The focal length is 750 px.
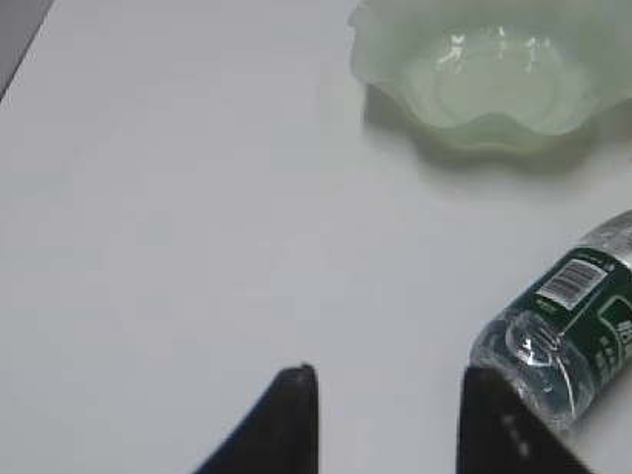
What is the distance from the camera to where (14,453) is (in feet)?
1.316

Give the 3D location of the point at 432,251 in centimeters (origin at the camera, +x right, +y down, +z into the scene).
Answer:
(7.1, 0.9, 45.6)

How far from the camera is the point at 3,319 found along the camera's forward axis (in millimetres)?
461

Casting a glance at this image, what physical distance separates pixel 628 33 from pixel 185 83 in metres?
0.329

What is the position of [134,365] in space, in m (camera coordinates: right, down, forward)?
(-0.099, 0.070, 0.428)

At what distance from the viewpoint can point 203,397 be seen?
0.408 m

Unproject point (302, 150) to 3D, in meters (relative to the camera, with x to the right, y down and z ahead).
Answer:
(-0.010, -0.061, 0.531)

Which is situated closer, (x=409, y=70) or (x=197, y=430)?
(x=197, y=430)

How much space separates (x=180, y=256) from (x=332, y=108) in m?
0.164

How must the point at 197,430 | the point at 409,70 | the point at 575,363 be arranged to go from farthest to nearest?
the point at 409,70 > the point at 197,430 > the point at 575,363

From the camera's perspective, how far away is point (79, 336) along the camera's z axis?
0.446 metres

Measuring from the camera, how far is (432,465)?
368mm

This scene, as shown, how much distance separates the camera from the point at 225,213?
49.7 centimetres

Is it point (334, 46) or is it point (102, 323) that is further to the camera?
point (334, 46)

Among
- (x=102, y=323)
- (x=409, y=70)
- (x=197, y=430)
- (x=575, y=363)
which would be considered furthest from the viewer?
(x=409, y=70)

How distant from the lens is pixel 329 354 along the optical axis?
1.368 feet

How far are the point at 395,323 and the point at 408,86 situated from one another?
0.211 metres

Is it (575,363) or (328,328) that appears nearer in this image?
(575,363)

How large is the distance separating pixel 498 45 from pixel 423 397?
1.024 feet

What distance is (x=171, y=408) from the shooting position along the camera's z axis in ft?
1.334

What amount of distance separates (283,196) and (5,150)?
213 millimetres

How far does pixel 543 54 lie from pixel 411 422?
1.057 feet

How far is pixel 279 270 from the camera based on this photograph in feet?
1.510
